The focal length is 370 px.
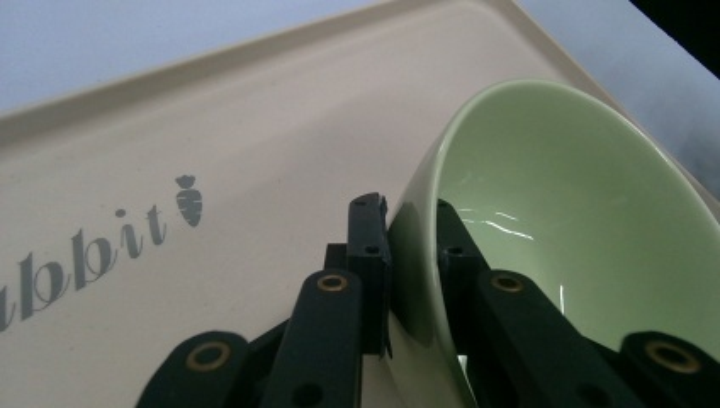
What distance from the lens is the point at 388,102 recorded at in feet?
0.613

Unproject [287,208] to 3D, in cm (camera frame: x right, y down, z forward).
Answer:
(-2.8, 0.2, 14.3)

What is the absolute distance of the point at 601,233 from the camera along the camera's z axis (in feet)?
0.456

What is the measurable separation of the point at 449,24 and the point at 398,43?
1.97 inches

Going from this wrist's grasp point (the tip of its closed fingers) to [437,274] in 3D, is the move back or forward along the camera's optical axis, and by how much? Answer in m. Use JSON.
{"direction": "back", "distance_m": 0.043}

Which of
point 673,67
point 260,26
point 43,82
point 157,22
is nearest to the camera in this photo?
point 43,82

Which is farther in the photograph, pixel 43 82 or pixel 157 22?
pixel 157 22

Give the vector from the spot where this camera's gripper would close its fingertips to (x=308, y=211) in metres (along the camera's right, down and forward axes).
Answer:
(-0.030, -0.005, 0.032)

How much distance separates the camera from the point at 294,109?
0.541 feet

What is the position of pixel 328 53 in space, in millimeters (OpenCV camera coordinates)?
(-16, -77, 187)

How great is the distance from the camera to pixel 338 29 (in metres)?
0.190

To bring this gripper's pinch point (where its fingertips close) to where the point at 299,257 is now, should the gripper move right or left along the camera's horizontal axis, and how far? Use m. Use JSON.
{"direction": "left", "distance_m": 0.032}

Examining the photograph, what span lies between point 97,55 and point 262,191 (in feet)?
0.282

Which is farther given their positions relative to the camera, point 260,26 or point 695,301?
point 260,26

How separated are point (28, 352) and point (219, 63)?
117 millimetres

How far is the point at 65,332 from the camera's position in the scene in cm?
10.3

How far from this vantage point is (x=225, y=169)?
0.463ft

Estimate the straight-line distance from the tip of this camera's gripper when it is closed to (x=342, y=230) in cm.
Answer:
3.8

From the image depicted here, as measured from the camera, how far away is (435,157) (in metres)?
0.082

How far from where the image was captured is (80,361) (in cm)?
10.2

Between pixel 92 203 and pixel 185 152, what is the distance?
35mm

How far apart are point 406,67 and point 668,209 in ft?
0.452

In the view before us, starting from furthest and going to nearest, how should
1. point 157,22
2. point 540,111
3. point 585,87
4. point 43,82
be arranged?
1. point 585,87
2. point 157,22
3. point 43,82
4. point 540,111

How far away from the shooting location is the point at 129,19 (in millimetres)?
158

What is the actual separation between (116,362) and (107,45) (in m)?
0.123

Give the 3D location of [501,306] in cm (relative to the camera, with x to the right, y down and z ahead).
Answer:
(2.4, 1.7, 6.2)

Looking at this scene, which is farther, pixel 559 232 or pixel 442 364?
pixel 559 232
